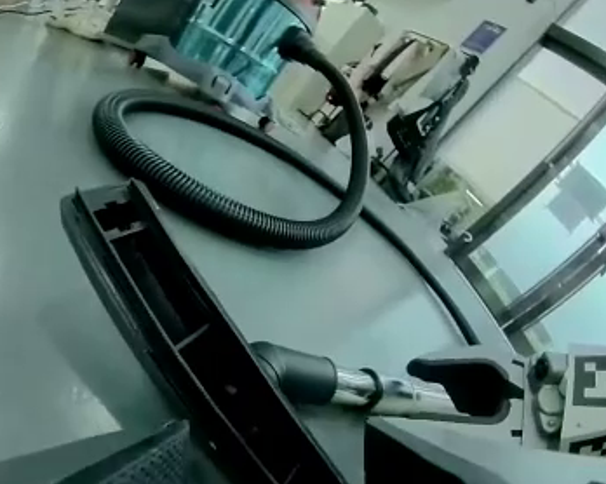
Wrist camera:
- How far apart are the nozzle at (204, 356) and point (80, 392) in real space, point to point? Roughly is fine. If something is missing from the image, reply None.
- Roughly 7 centimeters
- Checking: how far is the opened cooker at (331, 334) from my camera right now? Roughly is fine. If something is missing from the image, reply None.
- None
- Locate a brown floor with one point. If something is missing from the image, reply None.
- None
